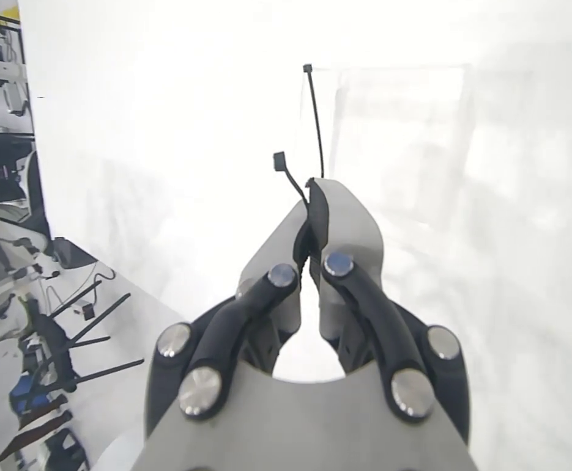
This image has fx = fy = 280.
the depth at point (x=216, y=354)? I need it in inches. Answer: 2.8 inches.
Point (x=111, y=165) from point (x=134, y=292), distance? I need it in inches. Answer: 69.7 inches.
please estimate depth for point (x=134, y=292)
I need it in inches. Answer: 78.9 inches.
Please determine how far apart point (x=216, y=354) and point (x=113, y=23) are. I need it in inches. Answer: 17.0 inches.
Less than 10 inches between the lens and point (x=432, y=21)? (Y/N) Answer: Y.
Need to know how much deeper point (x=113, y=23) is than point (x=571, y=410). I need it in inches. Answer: 7.4 inches.
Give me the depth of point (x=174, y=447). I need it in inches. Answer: 2.4 inches.
